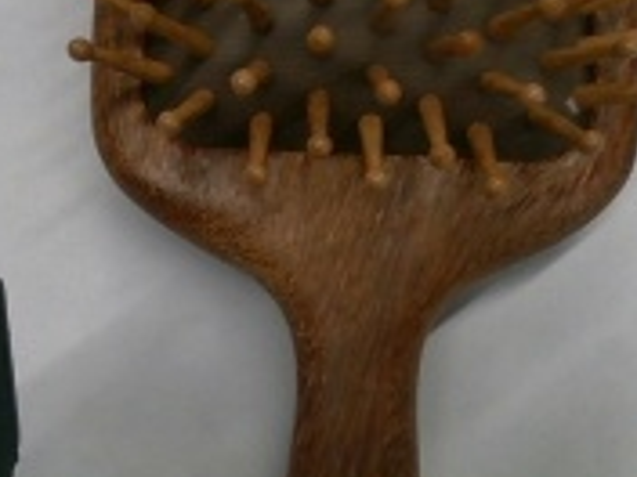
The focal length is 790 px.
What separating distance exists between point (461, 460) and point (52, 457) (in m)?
0.064

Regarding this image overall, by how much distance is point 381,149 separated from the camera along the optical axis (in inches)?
4.00

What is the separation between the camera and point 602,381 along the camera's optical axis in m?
0.127

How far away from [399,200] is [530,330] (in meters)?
0.041

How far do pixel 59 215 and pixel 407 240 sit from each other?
0.194 feet

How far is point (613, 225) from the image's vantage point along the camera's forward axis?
13.2 centimetres

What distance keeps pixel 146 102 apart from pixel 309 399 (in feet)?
0.152

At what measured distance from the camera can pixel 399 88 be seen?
102 millimetres

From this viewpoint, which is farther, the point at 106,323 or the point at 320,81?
the point at 106,323

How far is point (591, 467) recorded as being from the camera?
0.406ft

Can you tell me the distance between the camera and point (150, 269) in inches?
4.93

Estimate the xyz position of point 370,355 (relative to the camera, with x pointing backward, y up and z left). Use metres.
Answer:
(-0.103, -0.015, -0.007)

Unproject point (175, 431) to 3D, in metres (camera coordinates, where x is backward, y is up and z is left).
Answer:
(-0.120, -0.030, 0.022)

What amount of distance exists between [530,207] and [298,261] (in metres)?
0.033

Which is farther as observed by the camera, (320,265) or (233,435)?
(233,435)

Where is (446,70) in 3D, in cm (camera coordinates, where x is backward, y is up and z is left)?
(-10.3, 2.1, -1.6)

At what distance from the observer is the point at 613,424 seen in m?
0.125

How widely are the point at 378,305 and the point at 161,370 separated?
39 mm

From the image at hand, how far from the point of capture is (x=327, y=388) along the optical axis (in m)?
0.102

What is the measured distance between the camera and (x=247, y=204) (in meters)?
0.099
